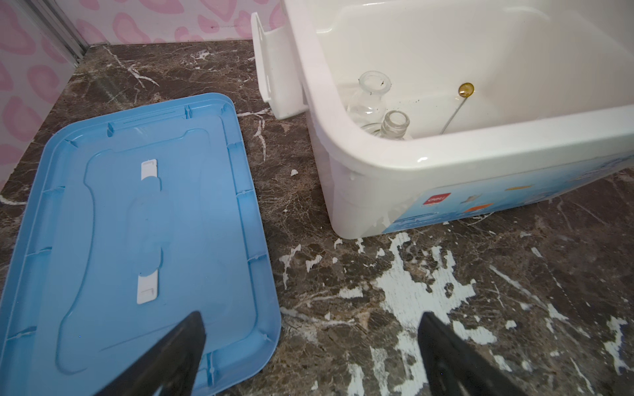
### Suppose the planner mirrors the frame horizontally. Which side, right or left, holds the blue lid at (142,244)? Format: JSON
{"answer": "right"}

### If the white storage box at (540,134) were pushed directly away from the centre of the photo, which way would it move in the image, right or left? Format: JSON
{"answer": "right"}

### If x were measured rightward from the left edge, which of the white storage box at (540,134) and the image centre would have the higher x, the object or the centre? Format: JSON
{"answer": "the object"}

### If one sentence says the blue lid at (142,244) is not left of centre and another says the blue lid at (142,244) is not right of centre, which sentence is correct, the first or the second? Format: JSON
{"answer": "the second"}

